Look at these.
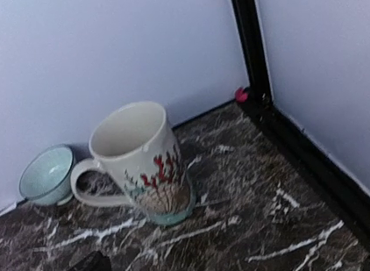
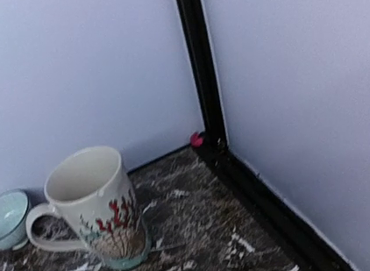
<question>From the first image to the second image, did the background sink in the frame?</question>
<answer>Yes.</answer>
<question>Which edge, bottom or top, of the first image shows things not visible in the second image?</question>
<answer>Bottom.</answer>
